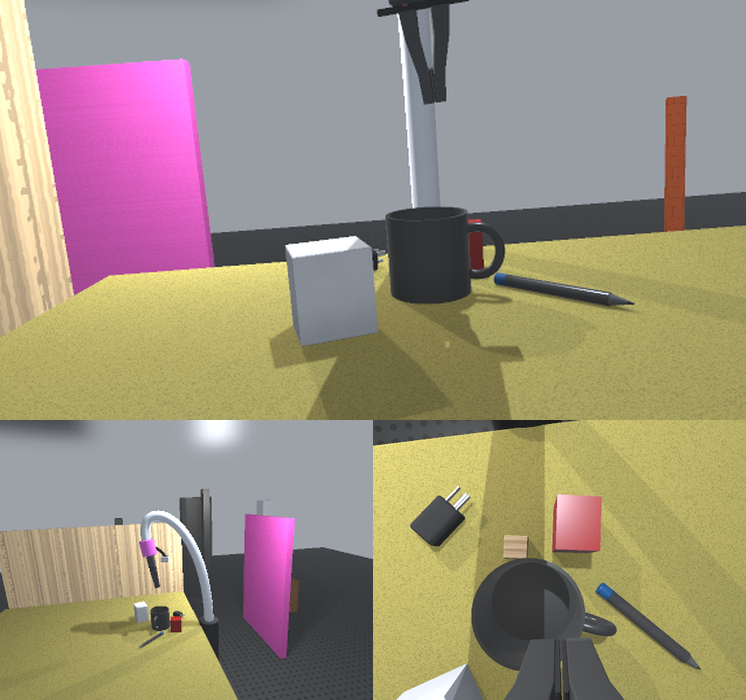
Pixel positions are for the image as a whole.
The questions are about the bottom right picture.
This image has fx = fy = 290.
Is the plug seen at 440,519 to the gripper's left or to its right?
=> left
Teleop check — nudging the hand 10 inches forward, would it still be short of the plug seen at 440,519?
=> nope
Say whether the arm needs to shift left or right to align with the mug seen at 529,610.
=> left
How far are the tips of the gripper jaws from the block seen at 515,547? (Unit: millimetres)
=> ~187 millimetres
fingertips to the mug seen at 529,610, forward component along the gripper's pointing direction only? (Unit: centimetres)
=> ~19 centimetres
